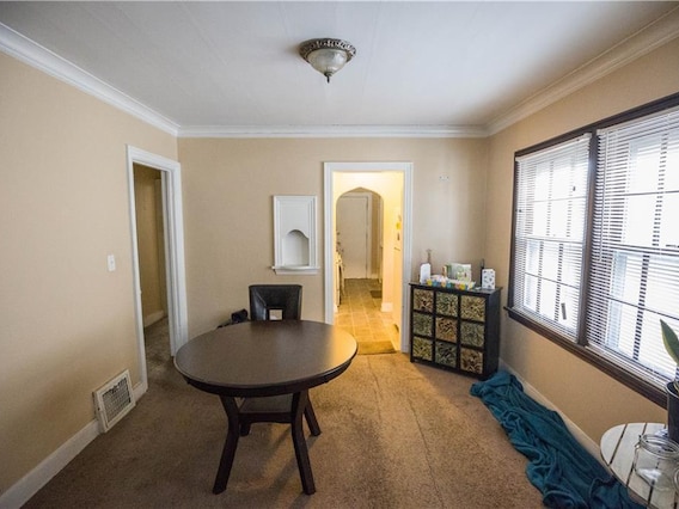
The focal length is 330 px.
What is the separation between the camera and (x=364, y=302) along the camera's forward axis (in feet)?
19.0

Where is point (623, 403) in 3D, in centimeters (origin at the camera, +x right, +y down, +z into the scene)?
(154, 80, 177)

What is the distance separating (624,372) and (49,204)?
130 inches

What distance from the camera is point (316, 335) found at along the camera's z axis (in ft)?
7.15

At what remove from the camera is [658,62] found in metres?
1.59

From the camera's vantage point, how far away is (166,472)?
1947 millimetres

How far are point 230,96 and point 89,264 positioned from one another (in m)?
1.55

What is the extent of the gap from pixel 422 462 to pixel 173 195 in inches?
124

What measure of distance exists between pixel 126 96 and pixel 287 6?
5.66 ft

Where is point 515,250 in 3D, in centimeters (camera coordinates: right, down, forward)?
(156, -4, 290)

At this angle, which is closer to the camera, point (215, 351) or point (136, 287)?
point (215, 351)

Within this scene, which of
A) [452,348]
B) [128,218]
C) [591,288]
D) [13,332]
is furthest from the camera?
[452,348]

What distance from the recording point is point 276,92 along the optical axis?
245cm

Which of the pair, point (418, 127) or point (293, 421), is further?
point (418, 127)

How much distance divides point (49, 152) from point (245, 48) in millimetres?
1270

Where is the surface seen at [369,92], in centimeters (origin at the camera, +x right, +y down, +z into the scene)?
(23, -120, 244)

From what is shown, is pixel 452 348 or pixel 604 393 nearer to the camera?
pixel 604 393

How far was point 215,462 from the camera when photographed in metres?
2.02

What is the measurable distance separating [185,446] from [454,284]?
2.49 m

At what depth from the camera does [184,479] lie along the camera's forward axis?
189cm

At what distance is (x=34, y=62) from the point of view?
1801mm

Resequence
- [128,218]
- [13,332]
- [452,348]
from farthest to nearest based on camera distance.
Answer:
[452,348], [128,218], [13,332]

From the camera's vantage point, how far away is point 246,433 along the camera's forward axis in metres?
2.28
